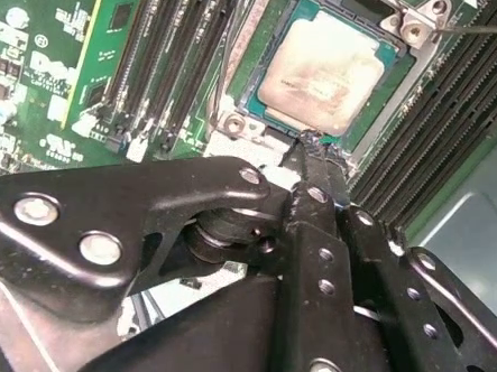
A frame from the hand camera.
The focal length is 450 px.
Measure the width of the small square silver-topped cpu seen at 323,74 from the image. (in cm) Use a full sentence.
The small square silver-topped cpu seen at 323,74 measures 4.3 centimetres across.

